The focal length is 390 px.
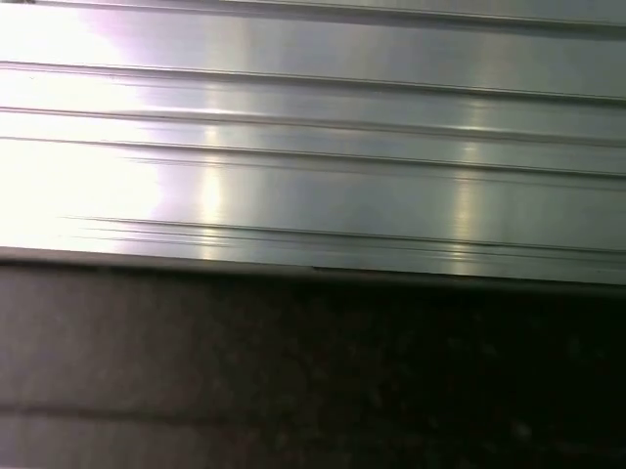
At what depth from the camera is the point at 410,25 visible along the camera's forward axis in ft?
0.65

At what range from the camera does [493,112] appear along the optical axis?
0.20 meters

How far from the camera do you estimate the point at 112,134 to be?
20.2cm

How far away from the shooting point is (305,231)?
0.20 m

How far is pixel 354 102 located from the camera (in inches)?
7.85

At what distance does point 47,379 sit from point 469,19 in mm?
269

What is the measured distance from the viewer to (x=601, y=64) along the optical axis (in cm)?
19.7

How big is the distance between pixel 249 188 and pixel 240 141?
0.03m

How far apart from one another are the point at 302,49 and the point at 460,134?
0.303ft

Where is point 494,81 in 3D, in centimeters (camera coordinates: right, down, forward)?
(9.4, -8.2, 19.8)

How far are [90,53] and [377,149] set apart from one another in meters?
0.16

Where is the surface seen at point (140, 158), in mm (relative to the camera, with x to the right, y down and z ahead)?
(-90, -43, 203)

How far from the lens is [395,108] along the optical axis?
0.20 metres

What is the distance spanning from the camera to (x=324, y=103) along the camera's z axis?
200 mm

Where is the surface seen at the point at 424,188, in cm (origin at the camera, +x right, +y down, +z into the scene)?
(5.7, -2.7, 19.7)

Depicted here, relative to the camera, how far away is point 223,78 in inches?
7.90

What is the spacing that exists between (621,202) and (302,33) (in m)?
0.18

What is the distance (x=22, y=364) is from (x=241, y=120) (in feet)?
0.50
